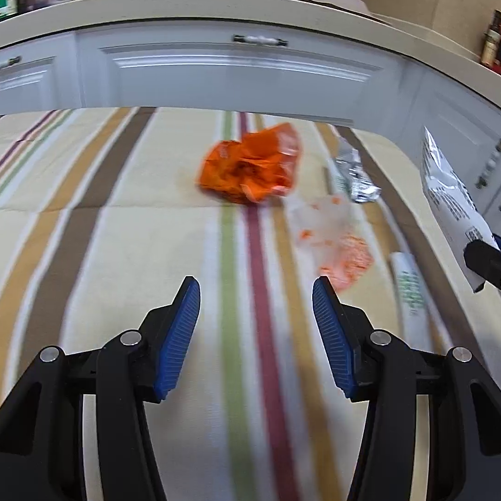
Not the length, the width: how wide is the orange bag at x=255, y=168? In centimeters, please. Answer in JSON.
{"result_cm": 5.0}
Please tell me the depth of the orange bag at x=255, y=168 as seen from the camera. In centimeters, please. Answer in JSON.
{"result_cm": 21.3}
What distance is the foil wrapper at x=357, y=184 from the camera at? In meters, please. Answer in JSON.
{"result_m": 0.267}
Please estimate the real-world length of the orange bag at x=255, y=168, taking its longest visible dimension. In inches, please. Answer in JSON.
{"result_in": 3.4}
